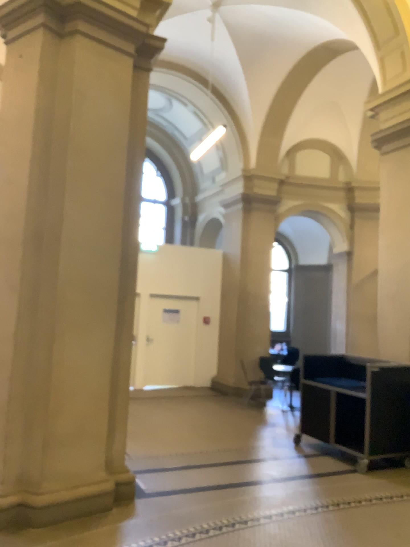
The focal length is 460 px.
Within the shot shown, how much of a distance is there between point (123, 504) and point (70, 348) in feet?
4.54

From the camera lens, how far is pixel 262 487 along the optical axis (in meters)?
4.37

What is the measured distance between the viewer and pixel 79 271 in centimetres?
383

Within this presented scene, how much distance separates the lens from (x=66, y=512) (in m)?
3.56

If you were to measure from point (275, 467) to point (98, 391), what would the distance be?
2.19 m

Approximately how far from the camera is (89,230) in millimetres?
3908

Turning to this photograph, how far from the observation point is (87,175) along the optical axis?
3.91 m

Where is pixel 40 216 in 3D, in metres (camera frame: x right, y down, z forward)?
(-1.34, -0.42, 3.77)

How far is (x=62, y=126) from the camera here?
3.79 metres

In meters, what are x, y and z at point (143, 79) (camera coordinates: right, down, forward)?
(-0.59, -1.81, 4.44)

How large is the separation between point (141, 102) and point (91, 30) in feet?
2.40

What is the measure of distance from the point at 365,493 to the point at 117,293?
9.82 ft

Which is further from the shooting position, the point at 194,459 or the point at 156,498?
the point at 194,459

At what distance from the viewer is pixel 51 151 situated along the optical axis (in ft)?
12.4

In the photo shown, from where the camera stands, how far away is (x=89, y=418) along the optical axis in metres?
3.84

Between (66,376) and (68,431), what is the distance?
1.45 ft

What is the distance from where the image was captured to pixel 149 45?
4355 millimetres

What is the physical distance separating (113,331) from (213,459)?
78.9 inches

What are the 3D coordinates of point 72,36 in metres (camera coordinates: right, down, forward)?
(-1.11, -1.94, 3.88)
